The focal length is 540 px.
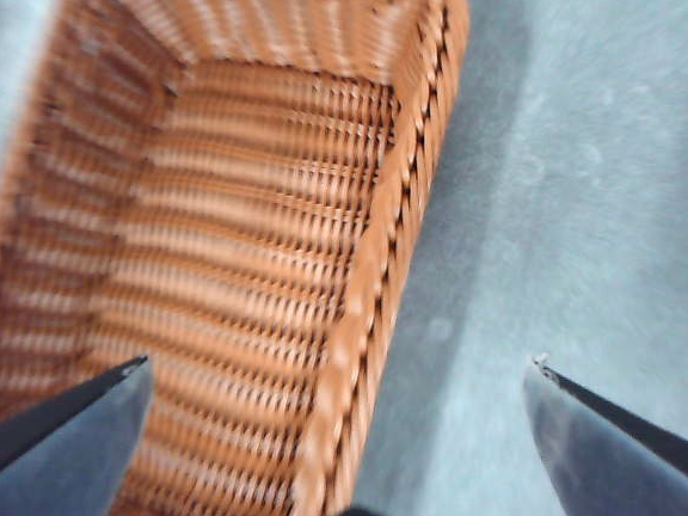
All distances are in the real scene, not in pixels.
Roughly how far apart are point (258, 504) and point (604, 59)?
0.26 m

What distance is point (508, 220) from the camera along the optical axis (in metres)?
0.25

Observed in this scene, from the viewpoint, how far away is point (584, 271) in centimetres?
23.6

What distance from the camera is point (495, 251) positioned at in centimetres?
24.6

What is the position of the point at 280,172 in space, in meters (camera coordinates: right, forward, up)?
(-0.032, 0.271, 0.043)

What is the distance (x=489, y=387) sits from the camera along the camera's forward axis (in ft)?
0.79

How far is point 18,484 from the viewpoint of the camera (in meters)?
0.08

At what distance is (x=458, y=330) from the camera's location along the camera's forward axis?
246 millimetres

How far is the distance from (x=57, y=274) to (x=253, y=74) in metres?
0.14

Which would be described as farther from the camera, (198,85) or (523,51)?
(198,85)

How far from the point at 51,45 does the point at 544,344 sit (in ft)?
0.83

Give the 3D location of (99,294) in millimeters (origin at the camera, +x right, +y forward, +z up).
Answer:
(-127, 282, -19)

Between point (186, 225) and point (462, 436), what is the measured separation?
0.559 ft

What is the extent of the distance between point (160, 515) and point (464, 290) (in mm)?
182

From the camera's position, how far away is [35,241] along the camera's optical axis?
24.8cm

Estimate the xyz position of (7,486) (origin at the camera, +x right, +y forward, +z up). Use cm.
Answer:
(-4.8, 7.8, -3.3)

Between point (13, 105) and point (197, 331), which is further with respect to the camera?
point (13, 105)

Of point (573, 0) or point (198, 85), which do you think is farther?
point (198, 85)

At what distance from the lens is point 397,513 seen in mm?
242

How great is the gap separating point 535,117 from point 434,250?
7.7 cm

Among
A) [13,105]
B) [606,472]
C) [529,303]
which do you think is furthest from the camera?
[13,105]

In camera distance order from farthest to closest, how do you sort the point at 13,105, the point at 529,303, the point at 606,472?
the point at 13,105
the point at 529,303
the point at 606,472

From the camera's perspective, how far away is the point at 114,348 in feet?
0.92
